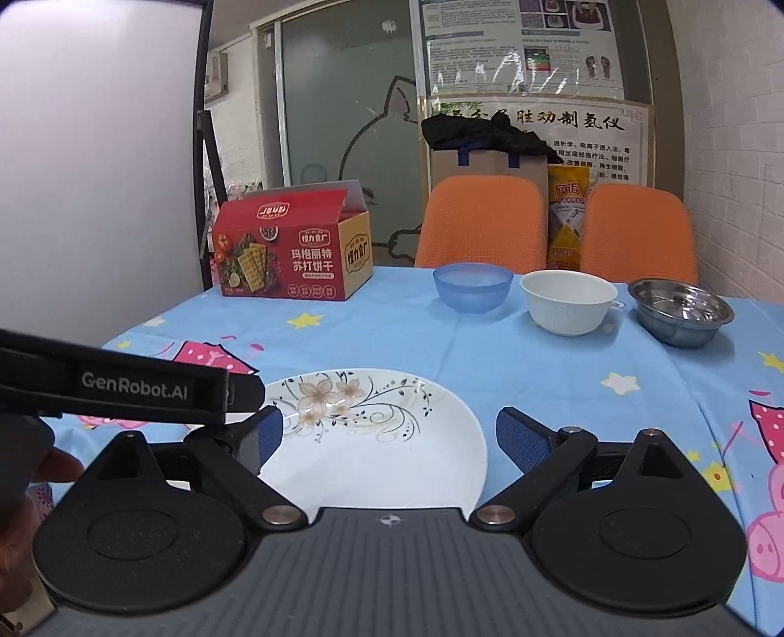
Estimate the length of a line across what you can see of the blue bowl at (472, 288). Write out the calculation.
True size ≈ 8.6 cm
Opposite edges: (436, 288), (509, 288)
Apparent size = 509 − 436 = 73 px
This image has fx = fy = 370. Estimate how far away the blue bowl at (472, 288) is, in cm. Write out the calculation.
Distance from the camera = focal length × true size ÷ apparent size = 370 × 8.6 ÷ 73 = 43.6 cm
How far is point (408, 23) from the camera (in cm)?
117.1
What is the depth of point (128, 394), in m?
0.077
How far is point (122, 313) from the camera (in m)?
0.595
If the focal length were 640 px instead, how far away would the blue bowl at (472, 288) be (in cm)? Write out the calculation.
Distance from the camera = focal length × true size ÷ apparent size = 640 × 8.6 ÷ 73 = 75.4 cm
